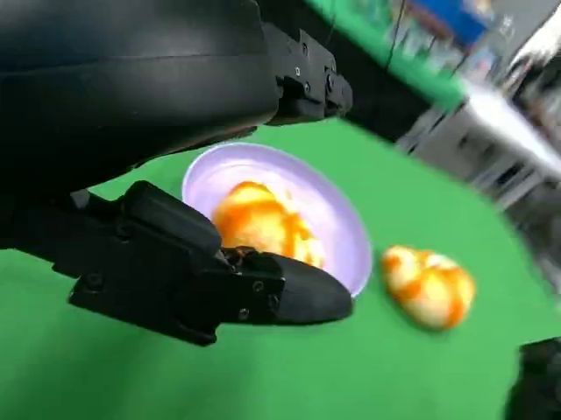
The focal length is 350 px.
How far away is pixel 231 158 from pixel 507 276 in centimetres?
44.6

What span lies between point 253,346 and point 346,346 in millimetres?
86

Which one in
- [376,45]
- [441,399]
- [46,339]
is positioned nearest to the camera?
[46,339]

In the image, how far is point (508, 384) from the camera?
351mm

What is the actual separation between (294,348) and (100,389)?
134 millimetres

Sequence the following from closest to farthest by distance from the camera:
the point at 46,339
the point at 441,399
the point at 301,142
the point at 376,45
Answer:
the point at 46,339 → the point at 441,399 → the point at 301,142 → the point at 376,45

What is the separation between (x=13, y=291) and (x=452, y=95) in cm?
122.3

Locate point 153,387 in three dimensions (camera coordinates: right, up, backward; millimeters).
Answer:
(-78, -105, -204)

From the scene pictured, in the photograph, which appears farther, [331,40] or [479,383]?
[331,40]

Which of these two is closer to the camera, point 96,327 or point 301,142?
point 96,327

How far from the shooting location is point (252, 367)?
241 millimetres

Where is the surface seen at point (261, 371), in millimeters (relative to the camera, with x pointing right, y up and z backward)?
(-17, -113, -242)

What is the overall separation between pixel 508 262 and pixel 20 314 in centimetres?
62.6

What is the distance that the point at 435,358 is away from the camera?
12.96 inches

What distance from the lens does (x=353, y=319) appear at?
0.315 meters

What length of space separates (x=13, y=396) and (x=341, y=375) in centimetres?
20.8

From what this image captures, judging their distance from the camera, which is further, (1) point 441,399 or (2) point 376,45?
(2) point 376,45

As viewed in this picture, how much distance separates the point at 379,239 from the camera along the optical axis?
42.1 cm

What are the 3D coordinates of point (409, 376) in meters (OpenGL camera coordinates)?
(0.109, -0.146, -0.300)

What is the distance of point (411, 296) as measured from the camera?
34.6 cm

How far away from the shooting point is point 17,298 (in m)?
0.201

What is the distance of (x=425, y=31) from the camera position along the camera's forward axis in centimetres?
110.7

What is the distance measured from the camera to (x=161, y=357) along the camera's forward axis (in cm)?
21.7
